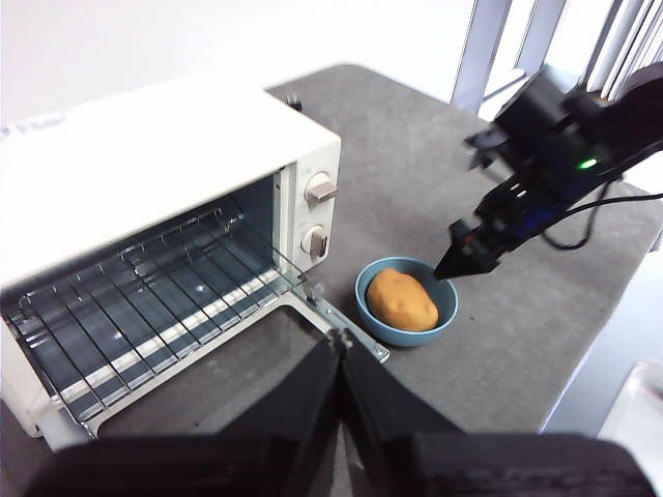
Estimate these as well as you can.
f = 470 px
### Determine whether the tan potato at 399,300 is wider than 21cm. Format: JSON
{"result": false}

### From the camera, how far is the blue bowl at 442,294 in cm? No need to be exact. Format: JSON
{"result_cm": 57}

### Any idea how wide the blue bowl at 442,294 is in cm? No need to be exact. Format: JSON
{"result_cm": 12}

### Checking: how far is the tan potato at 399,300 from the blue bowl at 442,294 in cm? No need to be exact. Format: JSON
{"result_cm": 6}

